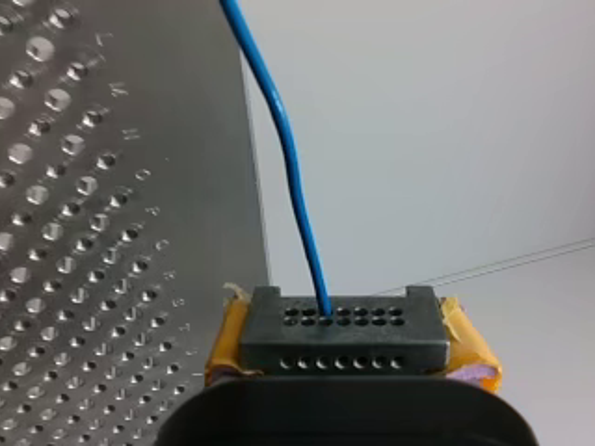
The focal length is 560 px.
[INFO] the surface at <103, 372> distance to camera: 31 cm.
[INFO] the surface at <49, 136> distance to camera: 23 cm.
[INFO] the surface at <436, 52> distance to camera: 100 cm.
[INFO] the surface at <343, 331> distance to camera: 11 cm.
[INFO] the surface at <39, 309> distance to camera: 28 cm.
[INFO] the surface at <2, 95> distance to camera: 22 cm.
